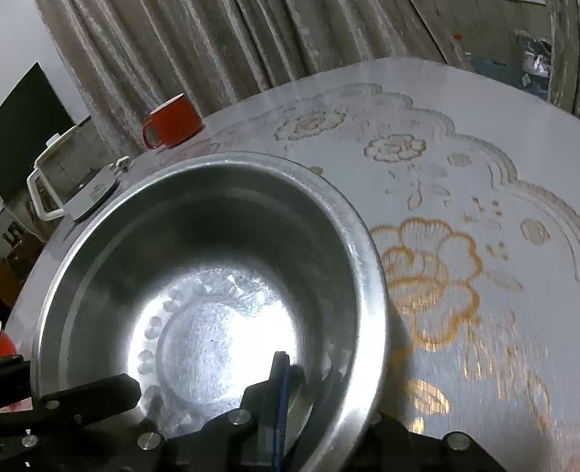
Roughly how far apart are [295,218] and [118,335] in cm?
12.3

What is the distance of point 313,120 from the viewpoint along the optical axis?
351 millimetres

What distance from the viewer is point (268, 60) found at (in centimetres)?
144.3

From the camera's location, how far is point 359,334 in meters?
0.07

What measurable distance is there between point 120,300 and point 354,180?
18.3cm

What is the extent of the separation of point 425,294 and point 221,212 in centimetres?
11.0

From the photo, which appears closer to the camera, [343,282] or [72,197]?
[343,282]

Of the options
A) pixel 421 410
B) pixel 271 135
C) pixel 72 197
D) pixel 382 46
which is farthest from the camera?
pixel 382 46

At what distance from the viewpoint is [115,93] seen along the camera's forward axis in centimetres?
135.0

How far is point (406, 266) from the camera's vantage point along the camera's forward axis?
0.473 feet

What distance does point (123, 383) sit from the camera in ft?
0.36

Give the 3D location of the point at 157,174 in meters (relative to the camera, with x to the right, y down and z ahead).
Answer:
(-0.073, -0.036, 0.148)

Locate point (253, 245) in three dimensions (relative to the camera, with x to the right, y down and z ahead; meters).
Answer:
(-0.018, 0.005, 0.147)

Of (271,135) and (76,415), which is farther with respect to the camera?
(271,135)

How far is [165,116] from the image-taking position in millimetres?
489

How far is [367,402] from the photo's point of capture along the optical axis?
0.06m

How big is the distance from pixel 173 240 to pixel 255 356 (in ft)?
0.26

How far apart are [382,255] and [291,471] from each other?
0.403ft

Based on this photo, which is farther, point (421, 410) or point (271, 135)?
point (271, 135)

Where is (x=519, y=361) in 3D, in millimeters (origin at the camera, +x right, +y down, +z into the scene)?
(97, 48, 86)

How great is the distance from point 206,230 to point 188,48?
1639 mm

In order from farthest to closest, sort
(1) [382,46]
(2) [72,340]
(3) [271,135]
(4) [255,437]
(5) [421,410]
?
(1) [382,46] > (3) [271,135] > (2) [72,340] > (5) [421,410] > (4) [255,437]

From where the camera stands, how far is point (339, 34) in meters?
1.34
